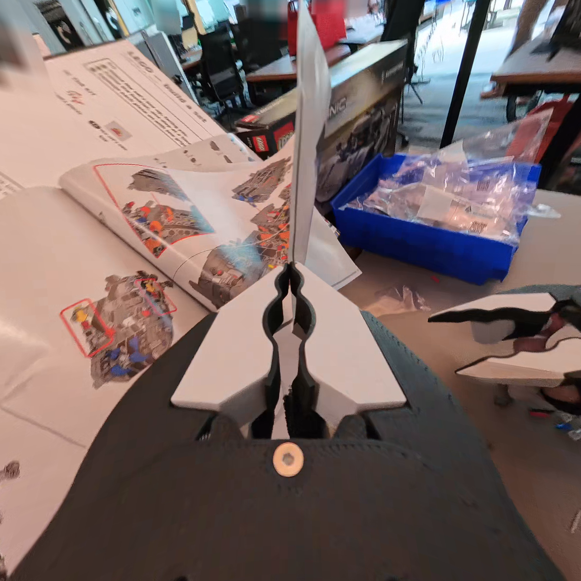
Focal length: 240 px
> What distance separates the open instruction booklet at (x=176, y=214) from the camera? I need it in centimeters. Round it. Format: JSON
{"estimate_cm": 19}
> dist the blue bin at (x=424, y=239) to the Lego box at (x=355, y=119)? I need it in centimeters. Round it. Format: JSON
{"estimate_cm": 25}
> In the actual world, the open instruction booklet at (x=176, y=214) is how far from the spot at pixel (x=84, y=174)? I need it in centimeters. Round it. Format: JSON
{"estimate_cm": 7}
> how far behind the blue bin at (x=424, y=239), depth-wise, is the spot at pixel (x=208, y=97)? I need it in centimeters. Round it. Format: JSON
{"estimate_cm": 297}
> i need the depth for the Lego box at (x=355, y=119)
I need it in centimeters. Round it. Format: JSON
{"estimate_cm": 44}
> Assess if the spot at pixel (x=275, y=167) is at a larger distance from the camera than the spot at pixel (x=425, y=119). Format: JSON
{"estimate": false}
